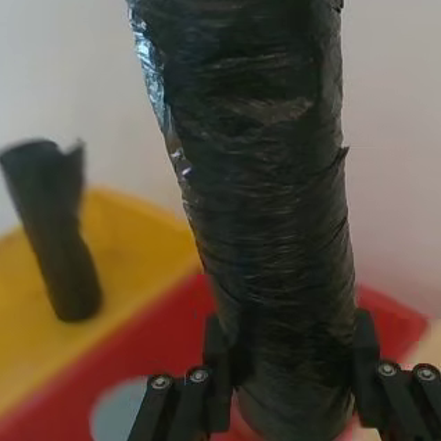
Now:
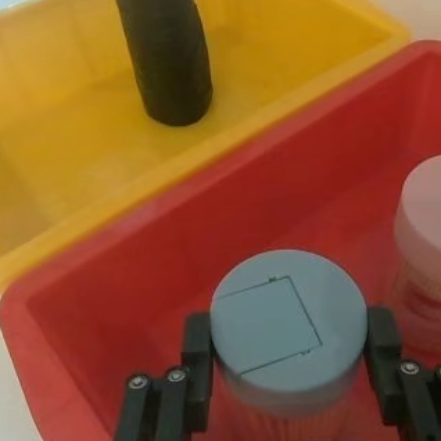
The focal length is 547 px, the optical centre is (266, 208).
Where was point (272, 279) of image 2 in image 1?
hidden
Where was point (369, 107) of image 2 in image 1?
hidden
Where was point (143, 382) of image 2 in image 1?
on the gripper
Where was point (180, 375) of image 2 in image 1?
on the gripper
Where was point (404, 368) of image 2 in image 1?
on the gripper
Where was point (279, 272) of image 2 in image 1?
hidden
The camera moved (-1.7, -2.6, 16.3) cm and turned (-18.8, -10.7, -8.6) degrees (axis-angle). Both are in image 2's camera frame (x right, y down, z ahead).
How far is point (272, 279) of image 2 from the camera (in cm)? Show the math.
Same point in image 1: hidden, so can't triangulate
Depth ≈ 17.1 cm
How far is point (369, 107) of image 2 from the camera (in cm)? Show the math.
Same point in image 1: hidden, so can't triangulate
Depth ≈ 26.5 cm
